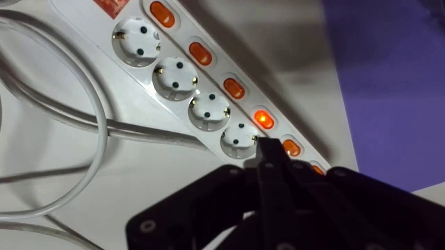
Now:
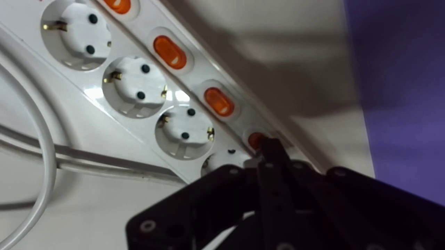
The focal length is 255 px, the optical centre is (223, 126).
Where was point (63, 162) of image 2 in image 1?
[112, 130]
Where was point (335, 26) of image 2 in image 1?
[315, 20]
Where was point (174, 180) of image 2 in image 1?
[196, 143]
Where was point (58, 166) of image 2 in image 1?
[109, 134]
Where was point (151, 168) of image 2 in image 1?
[178, 135]
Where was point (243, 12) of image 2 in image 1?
[247, 12]
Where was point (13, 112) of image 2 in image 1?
[73, 94]
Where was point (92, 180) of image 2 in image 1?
[132, 146]
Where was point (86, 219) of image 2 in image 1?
[127, 179]
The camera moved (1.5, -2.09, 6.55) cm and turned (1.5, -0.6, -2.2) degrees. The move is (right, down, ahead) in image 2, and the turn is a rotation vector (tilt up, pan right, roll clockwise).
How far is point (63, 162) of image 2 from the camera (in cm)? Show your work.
In image 1: (112, 130)
Lens distortion: small
Corrected for the turn = (112, 130) rotated by (-1.5, 0.6, 2.2) degrees = (115, 132)
Disparity in x = 115 − 63 = 52 px
Pixels from centre = 115 − 223 = -108 px
Depth = (focal length × move right − pixels from centre × move ahead) / disparity = (255 × 1.5 − (-108) × 6.55) / 52 = (382.5 − (-707.4)) / 52 = 1089.9 / 52 = 21.0 cm
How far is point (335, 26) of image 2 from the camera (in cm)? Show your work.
In image 1: (315, 20)
Lens distortion: small
Corrected for the turn = (315, 20) rotated by (-1.5, 0.6, 2.2) degrees = (321, 31)
Disparity in x = 321 − 335 = -14 px
Pixels from centre = 321 − 223 = 98 px
Depth = (focal length × move right − pixels from centre × move ahead) / disparity = (255 × 1.5 − 98 × 6.55) / (-14) = (382.5 − 641.9) / (-14) = -259.4 / (-14) = 18.5 cm
